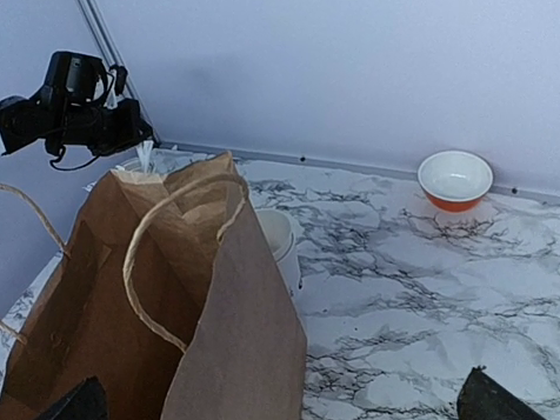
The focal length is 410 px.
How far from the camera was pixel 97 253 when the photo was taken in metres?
0.32

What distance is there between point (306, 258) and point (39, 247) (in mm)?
607

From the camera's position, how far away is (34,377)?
8.74 inches

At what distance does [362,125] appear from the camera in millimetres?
688

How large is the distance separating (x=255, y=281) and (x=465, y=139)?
0.47 metres

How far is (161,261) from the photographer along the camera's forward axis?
39.9cm

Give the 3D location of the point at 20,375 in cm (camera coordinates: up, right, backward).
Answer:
(-10.8, -16.8, -21.1)

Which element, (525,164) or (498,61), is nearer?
(498,61)

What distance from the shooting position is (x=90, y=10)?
775mm

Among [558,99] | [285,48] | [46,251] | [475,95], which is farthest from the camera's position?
[46,251]

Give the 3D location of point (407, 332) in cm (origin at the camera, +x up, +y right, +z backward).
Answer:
(-15.5, 16.1, -48.3)

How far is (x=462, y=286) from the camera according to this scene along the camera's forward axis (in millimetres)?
506

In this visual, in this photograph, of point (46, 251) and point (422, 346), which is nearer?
point (422, 346)

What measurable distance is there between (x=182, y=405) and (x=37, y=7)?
2.838 ft

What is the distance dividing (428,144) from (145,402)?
567mm

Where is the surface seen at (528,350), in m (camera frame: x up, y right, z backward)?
(-0.173, 0.304, -0.413)

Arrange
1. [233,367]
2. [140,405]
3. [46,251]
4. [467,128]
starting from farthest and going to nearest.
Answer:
[46,251], [467,128], [140,405], [233,367]

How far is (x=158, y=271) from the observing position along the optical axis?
15.36 inches

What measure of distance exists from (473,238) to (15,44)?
0.92 meters

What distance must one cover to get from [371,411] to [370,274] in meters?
0.20

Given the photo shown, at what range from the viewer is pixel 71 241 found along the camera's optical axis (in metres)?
0.29

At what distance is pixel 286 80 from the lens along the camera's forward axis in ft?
2.30
